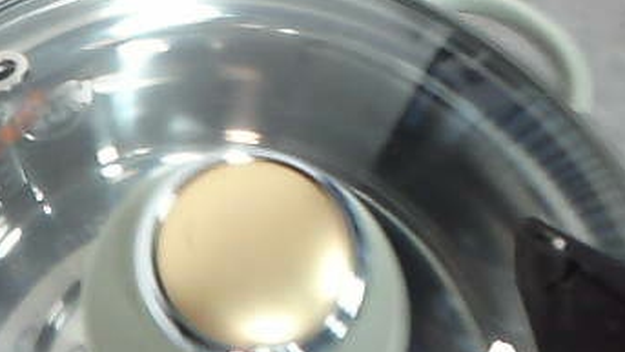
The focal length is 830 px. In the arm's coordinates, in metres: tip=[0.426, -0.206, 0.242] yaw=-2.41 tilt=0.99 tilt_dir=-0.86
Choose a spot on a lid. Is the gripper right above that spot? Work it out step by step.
Lid: pixel (190, 101)
Spot straight below the gripper: (234, 316)
Error right in the picture ≈ -0.013 m
Error up in the picture ≈ 0.110 m
Picture right, in the arm's axes = (cos(yaw), sin(yaw)) = (cos(-2.41), sin(-2.41)) = (-0.744, -0.668)
Picture up, in the arm's axes = (-sin(yaw), cos(yaw)) = (0.668, -0.744)
Move = error right · picture right + error up · picture up = -0.013 · (-0.744, -0.668) + 0.110 · (0.668, -0.744) = (0.083, -0.073) m
New position = tip + move = (0.426, -0.206) + (0.083, -0.073) = (0.509, -0.279) m
Distance to move = √(0.083² + (-0.073)²) = 0.111 m
Lined up (within 0.02 m)? 0.111 ≥ 0.02, so no
